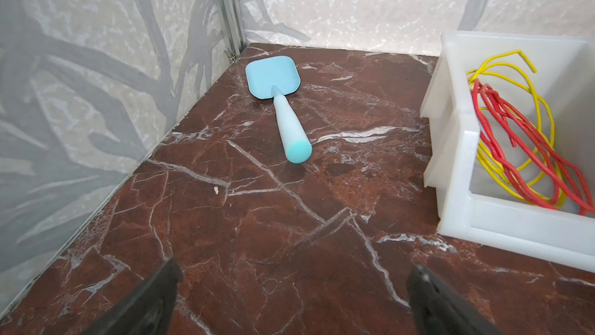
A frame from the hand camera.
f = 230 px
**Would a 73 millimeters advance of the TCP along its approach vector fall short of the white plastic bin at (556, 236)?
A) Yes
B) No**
B

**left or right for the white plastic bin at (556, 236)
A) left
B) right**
B

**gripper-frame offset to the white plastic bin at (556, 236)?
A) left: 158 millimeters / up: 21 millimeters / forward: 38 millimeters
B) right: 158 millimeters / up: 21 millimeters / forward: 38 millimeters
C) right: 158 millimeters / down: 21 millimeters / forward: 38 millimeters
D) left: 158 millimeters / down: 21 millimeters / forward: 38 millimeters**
C

